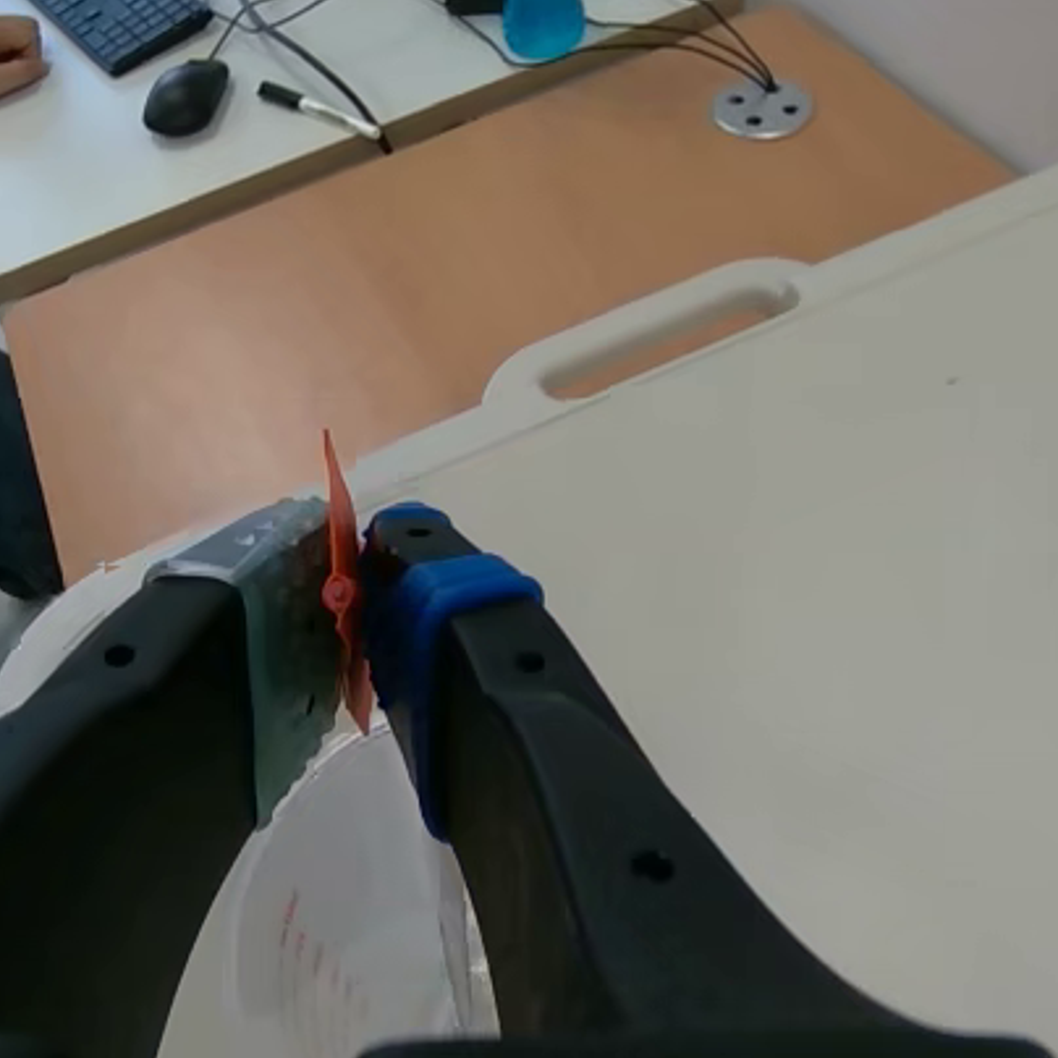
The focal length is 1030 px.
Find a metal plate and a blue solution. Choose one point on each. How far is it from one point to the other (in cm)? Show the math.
Metal plate: at (750, 111), depth ≈ 77.8 cm
Blue solution: at (540, 11), depth ≈ 82.8 cm
Offset in the image plane ≈ 18.5 cm
Depth offset = 82.8 − 77.8 = 5.0 cm
Total distance = √(offset in the image plane² + depth offset²) = √(18.5² + 5.0²) = 19.2 cm
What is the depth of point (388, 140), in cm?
82.8
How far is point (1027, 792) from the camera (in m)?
0.267
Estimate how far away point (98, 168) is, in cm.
84.7
